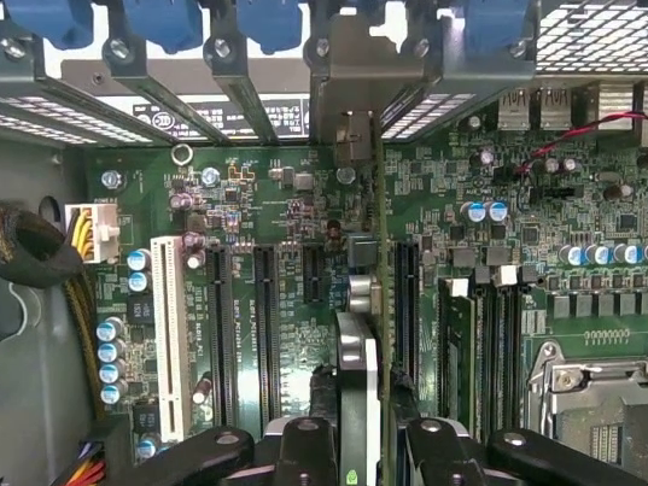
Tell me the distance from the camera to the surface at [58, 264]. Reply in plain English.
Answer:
Roughly 0.159 metres.
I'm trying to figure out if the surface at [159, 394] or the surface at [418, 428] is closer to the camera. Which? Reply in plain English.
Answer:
The surface at [418, 428] is in front.
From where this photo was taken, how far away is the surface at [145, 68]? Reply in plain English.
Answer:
I'd estimate 0.098 metres.
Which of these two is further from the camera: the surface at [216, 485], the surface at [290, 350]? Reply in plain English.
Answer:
That would be the surface at [290, 350].
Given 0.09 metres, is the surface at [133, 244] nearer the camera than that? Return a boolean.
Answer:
false
